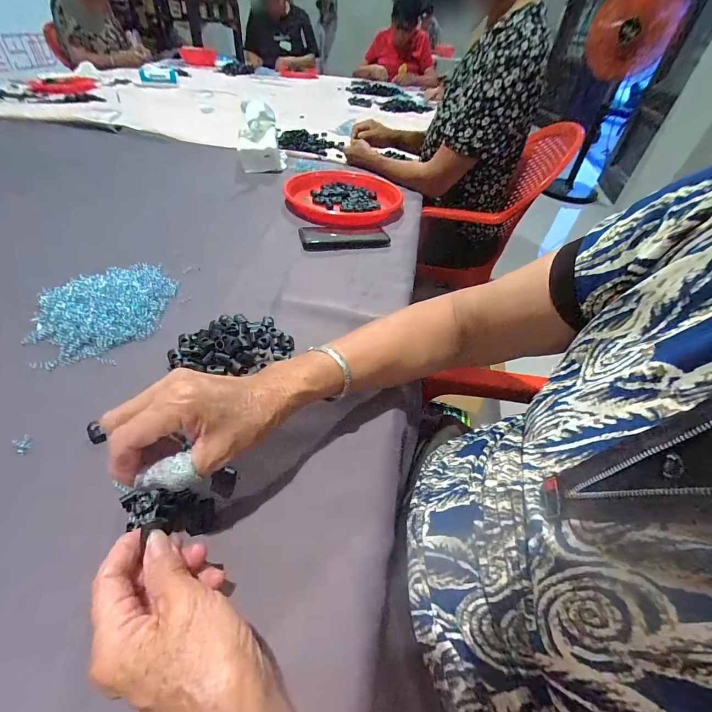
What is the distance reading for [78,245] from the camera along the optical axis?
39.81 inches

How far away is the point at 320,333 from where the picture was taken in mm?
453

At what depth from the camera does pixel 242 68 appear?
80.48 inches

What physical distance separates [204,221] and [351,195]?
48.7 centimetres

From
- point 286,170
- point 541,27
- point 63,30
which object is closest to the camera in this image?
point 541,27

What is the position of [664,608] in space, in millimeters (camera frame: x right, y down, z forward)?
(131, 107, 146)

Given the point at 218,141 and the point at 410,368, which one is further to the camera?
the point at 218,141

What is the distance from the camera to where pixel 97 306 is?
1.392 feet

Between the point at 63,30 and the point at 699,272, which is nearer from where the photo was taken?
the point at 699,272

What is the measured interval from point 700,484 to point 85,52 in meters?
2.738

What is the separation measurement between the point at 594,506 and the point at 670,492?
0.038 m

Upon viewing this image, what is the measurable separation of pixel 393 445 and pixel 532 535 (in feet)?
0.516

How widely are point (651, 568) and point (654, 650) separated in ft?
0.101

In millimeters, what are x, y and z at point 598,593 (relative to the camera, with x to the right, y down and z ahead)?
(120, 117, 169)

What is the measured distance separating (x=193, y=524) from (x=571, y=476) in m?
0.280

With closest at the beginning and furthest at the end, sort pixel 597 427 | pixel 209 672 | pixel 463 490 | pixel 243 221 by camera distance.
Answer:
1. pixel 209 672
2. pixel 597 427
3. pixel 463 490
4. pixel 243 221

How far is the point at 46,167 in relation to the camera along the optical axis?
2.771 feet

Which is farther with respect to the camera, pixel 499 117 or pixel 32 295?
pixel 32 295

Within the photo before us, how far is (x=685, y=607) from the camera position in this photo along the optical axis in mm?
140

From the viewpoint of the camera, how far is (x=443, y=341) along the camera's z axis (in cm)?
33.6

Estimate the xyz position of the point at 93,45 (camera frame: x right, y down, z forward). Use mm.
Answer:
(-1333, -1576, 1743)

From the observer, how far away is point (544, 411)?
26.1 cm

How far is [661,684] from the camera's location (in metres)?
0.140
